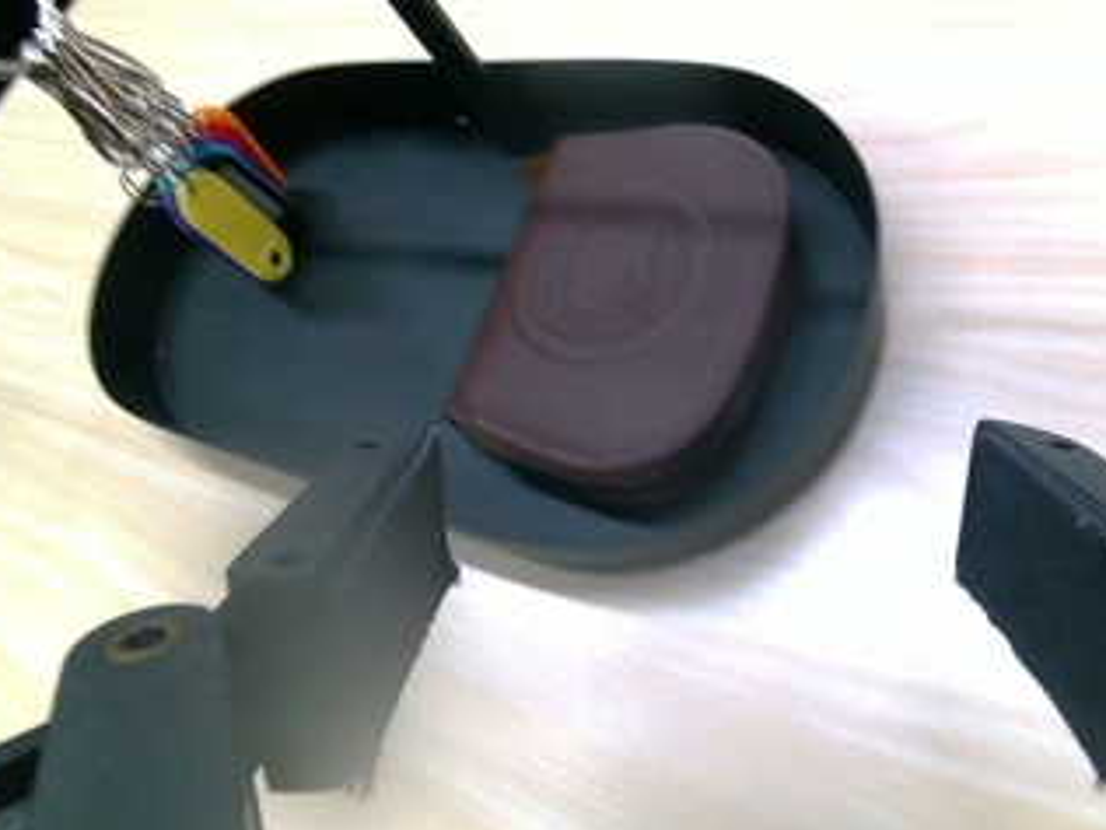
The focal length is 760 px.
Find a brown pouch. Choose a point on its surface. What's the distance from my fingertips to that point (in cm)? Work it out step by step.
Where the fingertips would meet: at (696, 464), depth ≈ 11.2 cm
Brown pouch: at (642, 288), depth ≈ 21.0 cm
Ahead = object depth - fingertip depth = 21.0 - 11.2 = 9.8 cm
Right of the fingertips ≈ -0.7 cm
Down from the fingertips ≈ -4.3 cm
Total distance = √(ahead² + right² + down²) = √(9.8² + (-0.7)² + (-4.3)²) = 10.7 cm
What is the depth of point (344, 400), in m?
0.263
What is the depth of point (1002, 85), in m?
0.224
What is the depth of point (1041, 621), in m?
0.085
